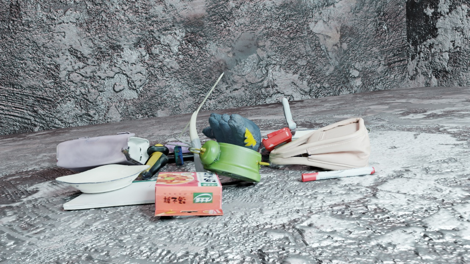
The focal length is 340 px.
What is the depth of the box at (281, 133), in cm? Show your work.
Edges: (288, 102), (265, 149)
Real size ~ 13.8 cm
Size in pixels = sqrt((288 - 265)**2 + (149 - 102)**2) = 52 px
Depth = focal length * real size / size in pixels = 340 * 13.8 / 52 = 90.2 cm
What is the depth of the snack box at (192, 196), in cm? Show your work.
Edges: (154, 194), (222, 193)
Real size ~ 11.9 cm
Size in pixels = sqrt((222 - 154)**2 + (194 - 193)**2) = 68 px
Depth = focal length * real size / size in pixels = 340 * 11.9 / 68 = 59.5 cm
